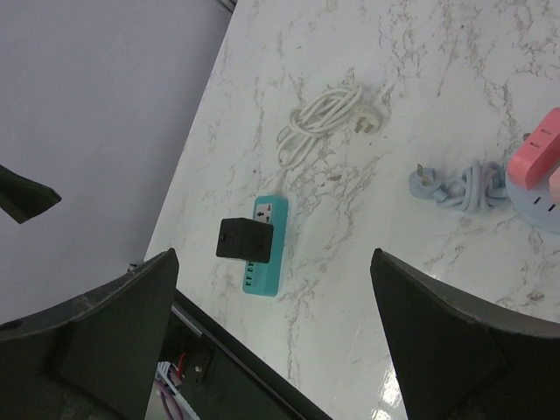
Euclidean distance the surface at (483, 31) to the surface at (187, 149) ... 0.634 m
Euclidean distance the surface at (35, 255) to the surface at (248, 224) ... 0.549 m
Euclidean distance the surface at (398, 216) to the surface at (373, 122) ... 0.138 m
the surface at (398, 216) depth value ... 0.434 m
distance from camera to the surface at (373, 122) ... 0.475 m
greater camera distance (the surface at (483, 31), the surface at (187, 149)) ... the surface at (187, 149)
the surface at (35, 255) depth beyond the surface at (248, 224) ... 0.244 m
